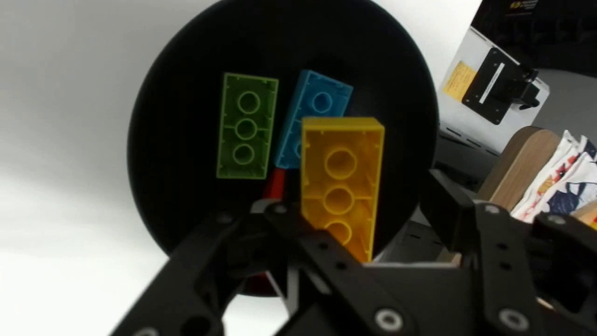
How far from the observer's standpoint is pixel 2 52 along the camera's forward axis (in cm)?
17.8

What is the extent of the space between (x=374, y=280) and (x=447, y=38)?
0.781 ft

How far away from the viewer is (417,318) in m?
0.078

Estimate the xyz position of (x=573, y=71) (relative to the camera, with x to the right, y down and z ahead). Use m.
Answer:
(0.819, -0.294, 1.025)

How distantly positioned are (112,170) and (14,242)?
73mm

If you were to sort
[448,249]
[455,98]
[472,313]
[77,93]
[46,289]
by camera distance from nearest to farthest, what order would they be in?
[472,313] → [448,249] → [77,93] → [46,289] → [455,98]

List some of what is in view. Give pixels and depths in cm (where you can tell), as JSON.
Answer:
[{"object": "yellow block", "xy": [343, 177]}, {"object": "green block", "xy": [247, 126], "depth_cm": 21.0}]

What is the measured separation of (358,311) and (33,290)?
24.6cm

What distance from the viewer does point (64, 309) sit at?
0.233 meters

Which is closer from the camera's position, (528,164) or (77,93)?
(77,93)

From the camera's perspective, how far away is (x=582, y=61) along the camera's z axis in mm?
913

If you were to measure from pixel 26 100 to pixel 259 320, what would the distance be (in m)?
0.227

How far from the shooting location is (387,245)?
0.221 metres

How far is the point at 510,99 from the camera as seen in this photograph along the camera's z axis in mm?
806

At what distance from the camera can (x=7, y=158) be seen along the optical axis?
0.638ft

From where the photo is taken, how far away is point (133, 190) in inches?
6.12

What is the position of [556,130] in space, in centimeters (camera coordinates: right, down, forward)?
(68.4, -10.4, 91.4)
